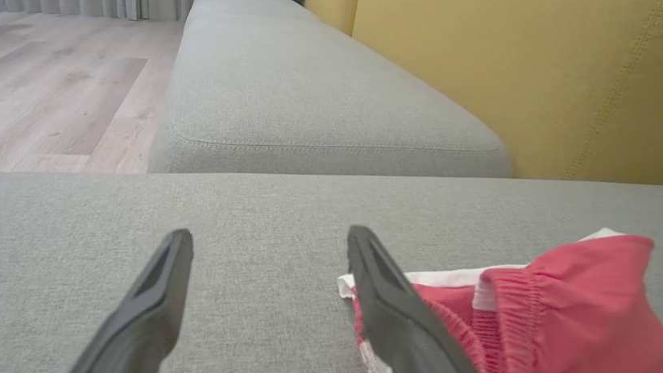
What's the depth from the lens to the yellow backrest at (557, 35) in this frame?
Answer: Its depth is about 0.659 m.
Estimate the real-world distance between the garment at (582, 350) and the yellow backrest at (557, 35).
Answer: Around 0.616 m.
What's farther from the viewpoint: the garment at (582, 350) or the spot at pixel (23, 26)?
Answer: Looks like the spot at pixel (23, 26).
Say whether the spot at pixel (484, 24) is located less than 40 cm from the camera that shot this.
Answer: No
